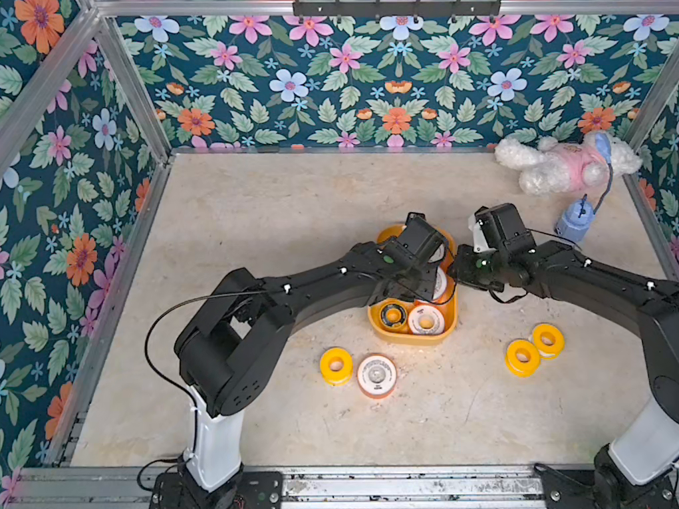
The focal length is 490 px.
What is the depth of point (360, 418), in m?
0.835
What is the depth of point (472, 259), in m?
0.852
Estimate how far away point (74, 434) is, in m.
0.831
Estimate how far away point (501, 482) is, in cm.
76.7
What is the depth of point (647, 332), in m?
0.490
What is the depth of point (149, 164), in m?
1.222
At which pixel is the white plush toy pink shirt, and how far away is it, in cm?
(546, 166), 105.5 cm
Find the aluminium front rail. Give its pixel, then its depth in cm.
(300, 484), 77.1 cm
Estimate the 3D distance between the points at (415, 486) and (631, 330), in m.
0.439
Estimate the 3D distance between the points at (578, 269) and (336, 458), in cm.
49.4
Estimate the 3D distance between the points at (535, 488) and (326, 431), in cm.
34.2
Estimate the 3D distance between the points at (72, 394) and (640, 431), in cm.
93.8
